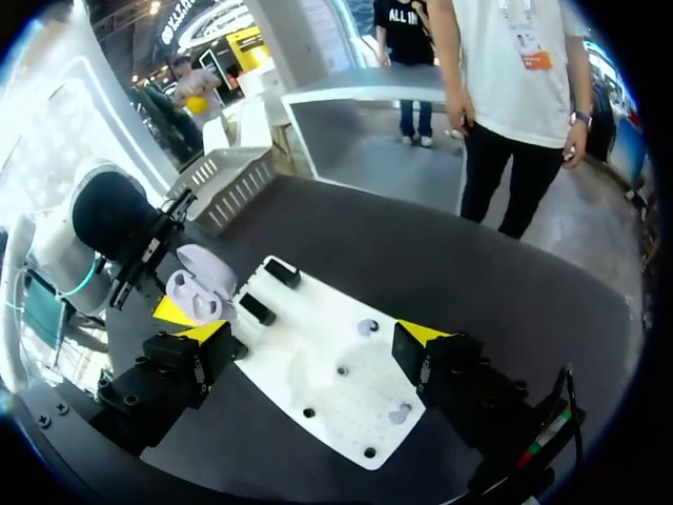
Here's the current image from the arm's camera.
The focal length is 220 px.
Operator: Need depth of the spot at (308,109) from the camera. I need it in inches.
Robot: About 53.8 inches.
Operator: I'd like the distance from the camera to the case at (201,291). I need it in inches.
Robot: About 4.7 inches.
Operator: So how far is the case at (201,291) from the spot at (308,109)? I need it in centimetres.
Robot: About 159.9 centimetres.
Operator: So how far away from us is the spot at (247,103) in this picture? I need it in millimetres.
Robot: About 1398 millimetres.
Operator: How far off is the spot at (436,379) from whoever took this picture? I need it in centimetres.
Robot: About 6.2 centimetres.
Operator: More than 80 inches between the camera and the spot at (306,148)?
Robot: No.
